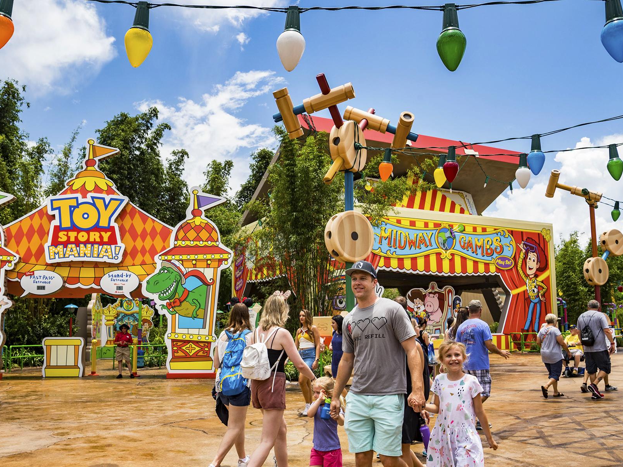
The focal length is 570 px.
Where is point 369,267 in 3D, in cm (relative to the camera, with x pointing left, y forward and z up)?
(-40, 398, -24)

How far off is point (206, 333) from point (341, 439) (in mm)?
7899

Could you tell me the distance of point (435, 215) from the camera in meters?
19.7

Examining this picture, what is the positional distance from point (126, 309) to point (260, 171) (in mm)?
13515

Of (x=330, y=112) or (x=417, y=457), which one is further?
(x=330, y=112)

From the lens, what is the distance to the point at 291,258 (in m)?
13.9

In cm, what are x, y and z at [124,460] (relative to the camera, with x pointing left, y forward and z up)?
(173, 528, -210)

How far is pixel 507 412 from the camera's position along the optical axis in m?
7.88

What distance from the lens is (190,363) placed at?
13596 mm

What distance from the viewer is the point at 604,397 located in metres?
9.14

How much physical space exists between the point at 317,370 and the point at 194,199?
5966mm

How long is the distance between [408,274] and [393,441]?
58.7 feet

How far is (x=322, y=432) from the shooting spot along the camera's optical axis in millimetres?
4220

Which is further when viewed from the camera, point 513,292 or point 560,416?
point 513,292

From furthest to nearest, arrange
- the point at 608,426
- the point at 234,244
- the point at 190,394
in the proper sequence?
the point at 234,244 → the point at 190,394 → the point at 608,426

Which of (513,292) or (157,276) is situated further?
(513,292)

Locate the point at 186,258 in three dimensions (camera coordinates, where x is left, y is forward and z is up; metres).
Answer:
(3.02, 13.78, -0.60)

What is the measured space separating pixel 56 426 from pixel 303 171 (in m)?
7.54

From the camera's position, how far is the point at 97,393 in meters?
10.7

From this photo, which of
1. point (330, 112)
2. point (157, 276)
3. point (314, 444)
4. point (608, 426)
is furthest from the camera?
point (157, 276)

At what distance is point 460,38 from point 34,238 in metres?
12.4

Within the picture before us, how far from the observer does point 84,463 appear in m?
5.17

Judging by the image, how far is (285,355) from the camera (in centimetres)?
461
